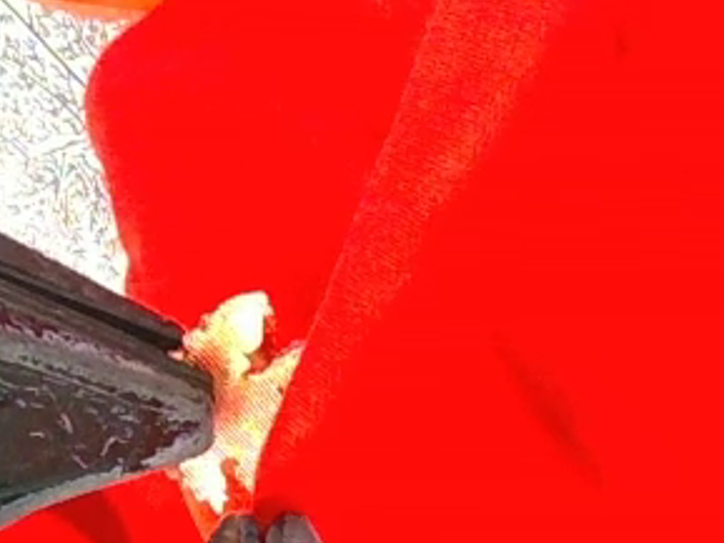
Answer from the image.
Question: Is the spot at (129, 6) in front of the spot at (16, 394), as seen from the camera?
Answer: No.

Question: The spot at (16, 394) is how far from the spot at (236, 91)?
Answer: 0.085 m.

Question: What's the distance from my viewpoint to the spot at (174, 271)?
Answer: 0.208 m.

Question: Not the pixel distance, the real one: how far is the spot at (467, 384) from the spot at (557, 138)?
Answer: 0.047 m.

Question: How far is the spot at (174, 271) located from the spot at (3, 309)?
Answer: 0.071 m.

